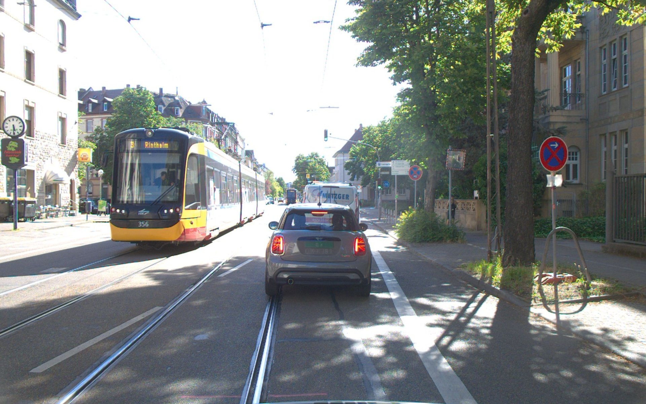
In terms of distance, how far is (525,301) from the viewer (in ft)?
28.8

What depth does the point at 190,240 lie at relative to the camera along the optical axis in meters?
16.4

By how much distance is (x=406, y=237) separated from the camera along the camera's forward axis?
2040 cm

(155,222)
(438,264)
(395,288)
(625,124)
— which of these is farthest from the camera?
(625,124)

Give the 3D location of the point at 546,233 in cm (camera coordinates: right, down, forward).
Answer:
(854, 127, 2122)

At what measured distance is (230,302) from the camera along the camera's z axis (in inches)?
317

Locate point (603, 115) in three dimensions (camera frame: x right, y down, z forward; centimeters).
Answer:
(1311, -376, 2590)

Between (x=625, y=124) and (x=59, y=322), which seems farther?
(x=625, y=124)

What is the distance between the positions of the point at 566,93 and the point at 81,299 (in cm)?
3021

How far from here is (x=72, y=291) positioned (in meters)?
9.02

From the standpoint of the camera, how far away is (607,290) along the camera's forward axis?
8929 millimetres

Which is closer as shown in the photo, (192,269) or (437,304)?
(437,304)

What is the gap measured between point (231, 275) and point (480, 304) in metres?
4.95

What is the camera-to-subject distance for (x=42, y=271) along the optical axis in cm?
1185

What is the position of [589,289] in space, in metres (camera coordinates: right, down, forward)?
(4.33, 1.43, 8.99)

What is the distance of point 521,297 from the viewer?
353 inches

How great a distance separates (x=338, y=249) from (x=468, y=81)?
14.3 metres

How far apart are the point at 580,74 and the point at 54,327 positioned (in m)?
28.6

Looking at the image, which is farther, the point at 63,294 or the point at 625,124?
the point at 625,124

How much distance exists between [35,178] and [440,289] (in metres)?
34.3

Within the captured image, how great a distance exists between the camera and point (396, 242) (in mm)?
20557

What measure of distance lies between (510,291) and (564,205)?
19.8 metres

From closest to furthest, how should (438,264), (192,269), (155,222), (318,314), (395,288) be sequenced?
(318,314)
(395,288)
(192,269)
(438,264)
(155,222)
